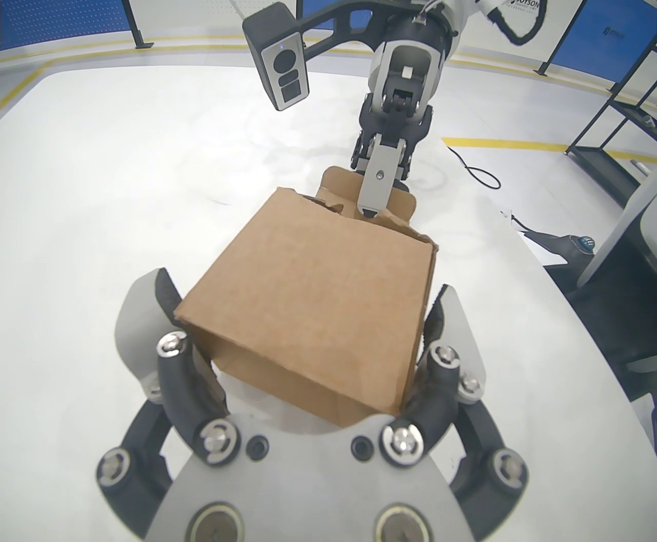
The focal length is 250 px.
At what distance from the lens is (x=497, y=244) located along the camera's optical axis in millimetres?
241

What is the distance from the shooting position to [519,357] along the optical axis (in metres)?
0.175

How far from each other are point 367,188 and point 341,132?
20.0 cm

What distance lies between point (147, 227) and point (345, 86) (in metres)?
0.397

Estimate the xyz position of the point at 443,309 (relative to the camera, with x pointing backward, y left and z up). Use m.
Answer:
(-0.101, -0.054, -0.014)

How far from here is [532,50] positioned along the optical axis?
8.889ft

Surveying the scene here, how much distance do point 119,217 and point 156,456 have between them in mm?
206

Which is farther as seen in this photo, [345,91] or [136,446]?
[345,91]

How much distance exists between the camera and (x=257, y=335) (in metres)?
0.082

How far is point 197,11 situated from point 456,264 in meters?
3.060

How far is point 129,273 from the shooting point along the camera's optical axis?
175 mm

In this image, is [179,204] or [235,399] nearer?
[235,399]

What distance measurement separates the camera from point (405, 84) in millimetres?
157

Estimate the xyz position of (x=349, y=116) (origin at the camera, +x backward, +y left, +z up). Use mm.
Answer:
(-349, -52, 231)

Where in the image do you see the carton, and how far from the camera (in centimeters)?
[313, 308], 8.9 centimeters

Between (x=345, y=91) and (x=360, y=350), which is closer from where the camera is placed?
(x=360, y=350)

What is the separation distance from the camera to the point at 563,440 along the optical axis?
14.4cm

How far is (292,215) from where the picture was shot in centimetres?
11.4
